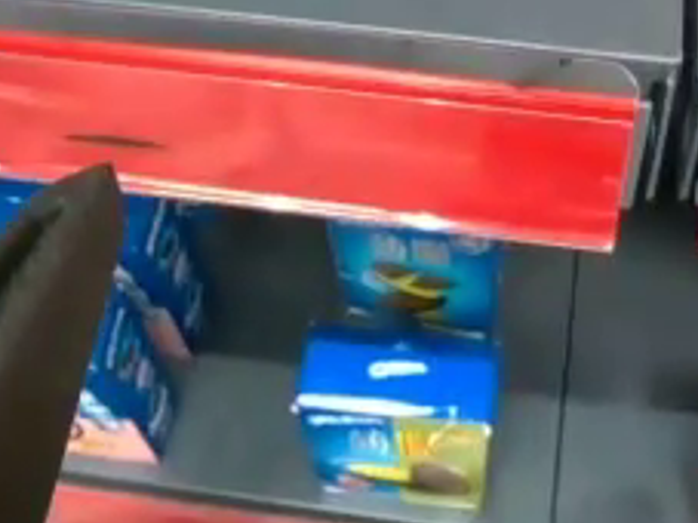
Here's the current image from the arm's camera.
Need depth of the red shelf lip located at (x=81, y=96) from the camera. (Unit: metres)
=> 0.25 metres.
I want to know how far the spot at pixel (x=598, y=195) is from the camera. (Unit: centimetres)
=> The depth is 24 centimetres.
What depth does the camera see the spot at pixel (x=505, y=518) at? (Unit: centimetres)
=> Close to 56 centimetres.
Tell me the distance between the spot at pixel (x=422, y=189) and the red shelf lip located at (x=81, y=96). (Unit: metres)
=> My estimate is 0.09 metres.
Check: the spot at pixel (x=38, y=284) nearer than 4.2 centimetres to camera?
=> No
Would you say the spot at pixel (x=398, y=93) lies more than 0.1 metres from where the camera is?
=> Yes
